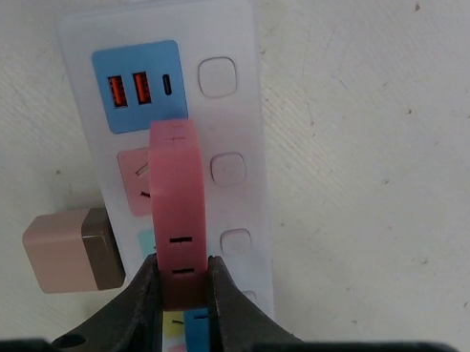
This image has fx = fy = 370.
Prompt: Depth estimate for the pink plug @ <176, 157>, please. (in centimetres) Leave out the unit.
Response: 11.0

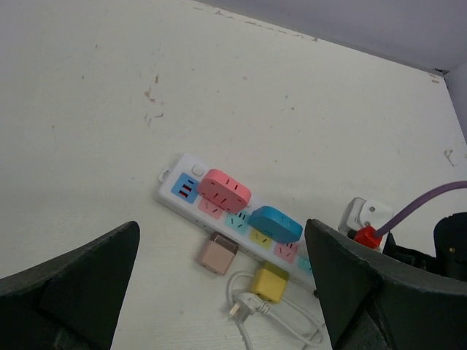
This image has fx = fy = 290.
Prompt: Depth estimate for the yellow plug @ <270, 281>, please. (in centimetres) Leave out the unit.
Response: 39.0

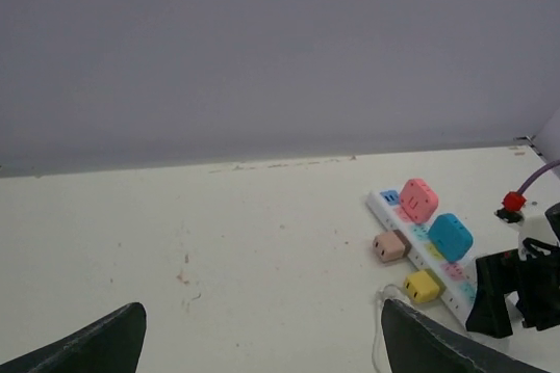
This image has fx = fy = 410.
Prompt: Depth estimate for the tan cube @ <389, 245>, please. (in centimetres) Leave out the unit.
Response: 63.8

